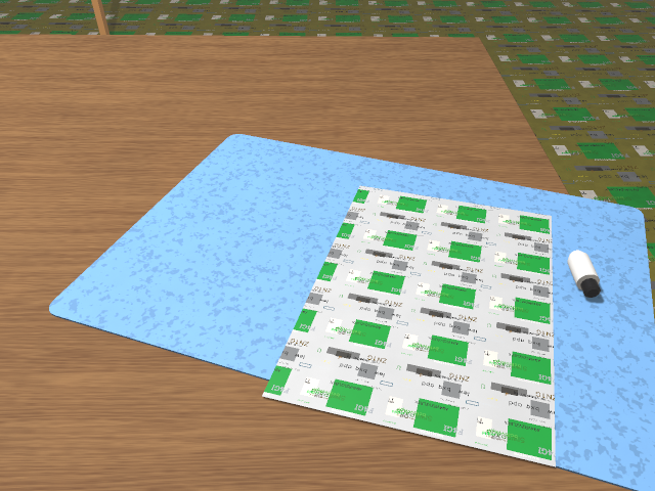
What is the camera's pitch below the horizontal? Roughly 39 degrees.
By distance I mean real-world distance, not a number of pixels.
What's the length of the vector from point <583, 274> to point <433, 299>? Roughly 136 millimeters.
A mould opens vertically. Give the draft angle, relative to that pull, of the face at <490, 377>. Roughly 90 degrees.
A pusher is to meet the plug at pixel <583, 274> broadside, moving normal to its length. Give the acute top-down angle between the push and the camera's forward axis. Roughly 87 degrees.
